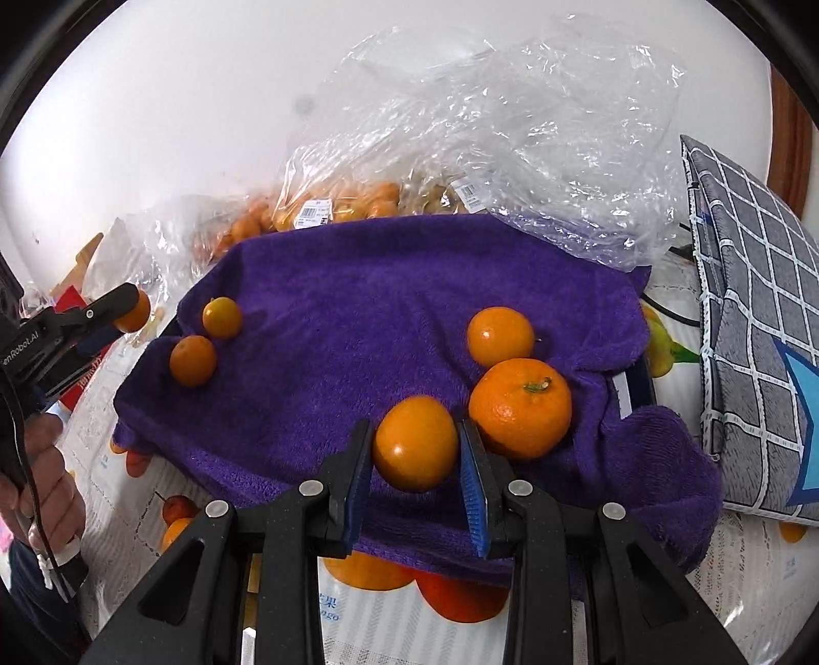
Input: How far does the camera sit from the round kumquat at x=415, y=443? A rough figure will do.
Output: roughly 10 centimetres
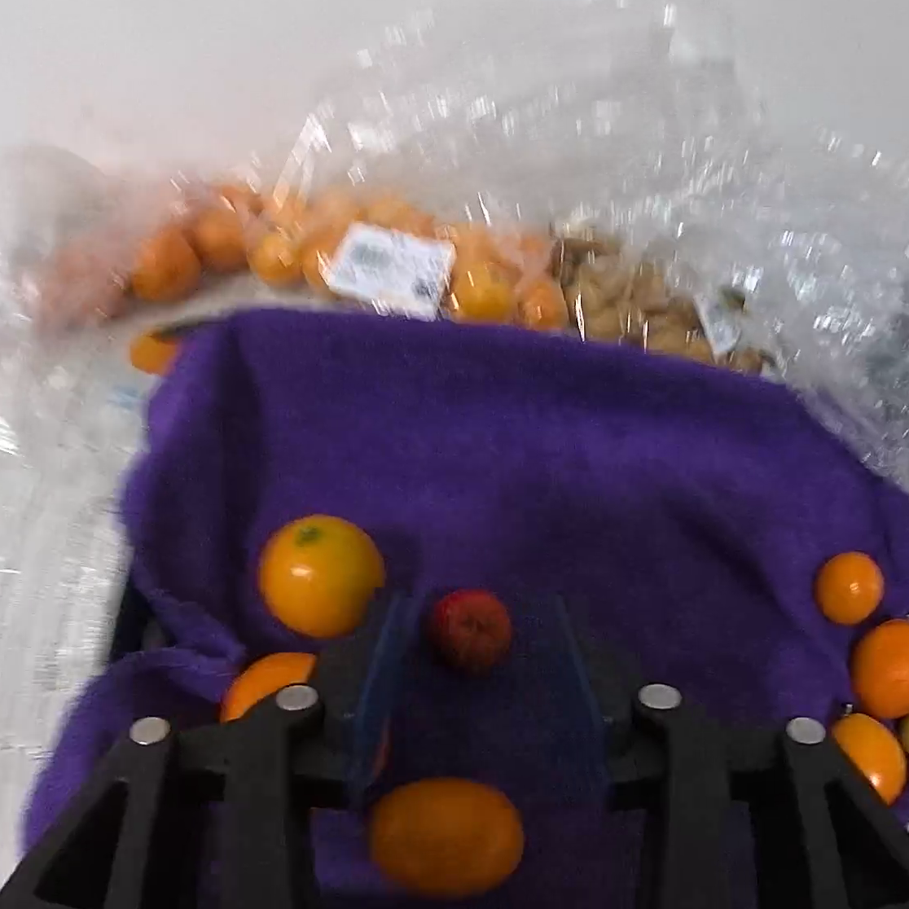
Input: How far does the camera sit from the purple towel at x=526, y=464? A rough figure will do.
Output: roughly 19 centimetres
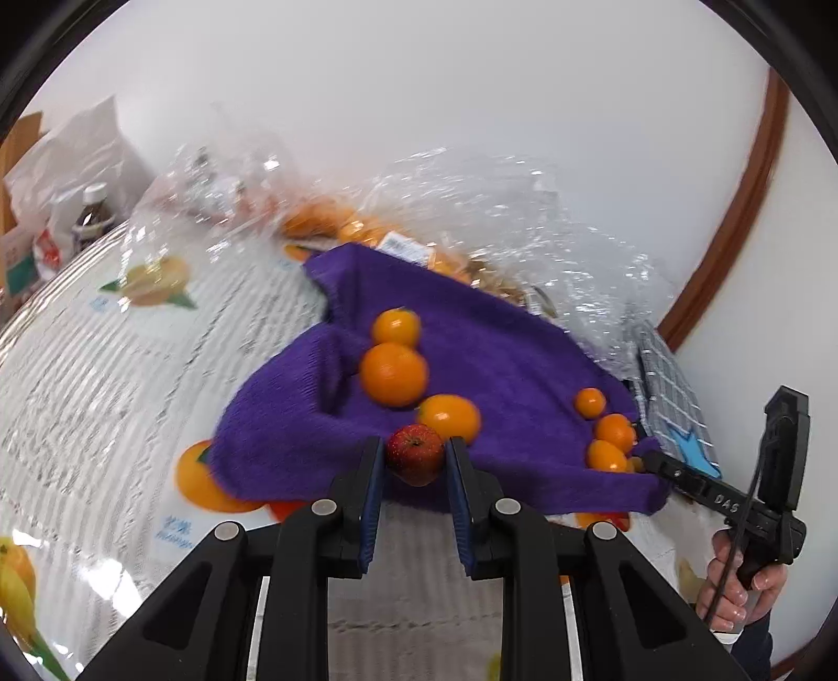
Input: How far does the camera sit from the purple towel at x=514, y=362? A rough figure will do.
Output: roughly 31 centimetres
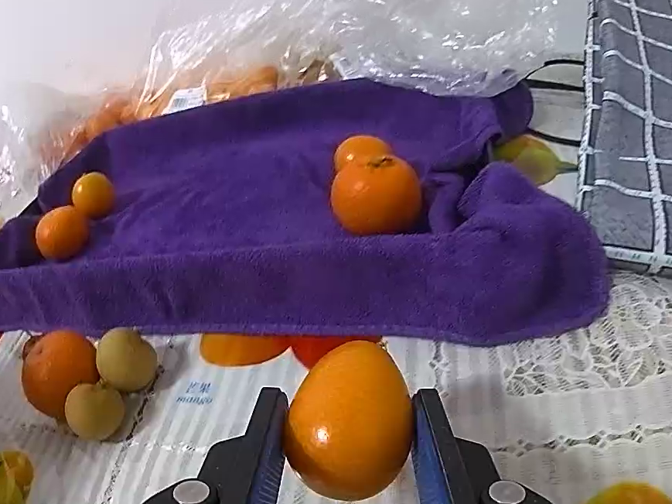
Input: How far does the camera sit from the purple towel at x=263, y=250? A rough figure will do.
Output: roughly 19 centimetres
